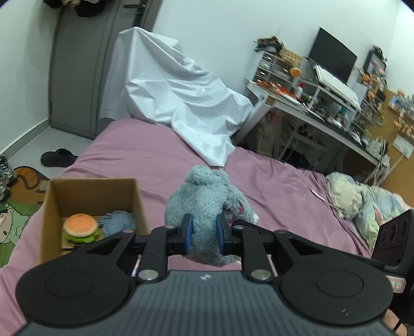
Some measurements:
The real-world distance between the pink bed near (145, 154) and the plush burger near (80, 227) is approximately two hundred ninety-one millimetres.
The real-world distance between the cluttered desk near (310, 103) and the grey plush toy near (207, 196) is approximately nine hundred forty-three millimetres.
The real-world distance between the crumpled floral blanket near (362, 202) and the grey door near (75, 67) is approximately one thousand seven hundred forty-one millimetres.
The real-world distance between pixel (80, 282) and the cardboard box near (52, 206) is approximately two hundred sixty-six millimetres.
The real-world distance between the blue fuzzy toy near (117, 222) and the white sheet near (176, 98) is approximately six hundred four millimetres.
The real-world distance between pixel (168, 150) and pixel (339, 207) is approximately six hundred twenty-seven millimetres.
